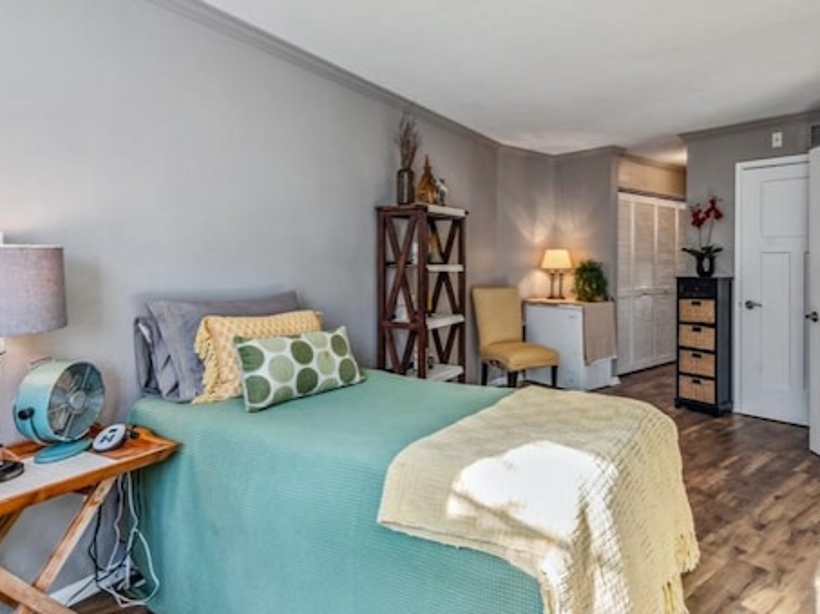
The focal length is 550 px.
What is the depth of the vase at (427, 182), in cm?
376.8
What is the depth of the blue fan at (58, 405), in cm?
176.2
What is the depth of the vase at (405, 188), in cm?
365.9
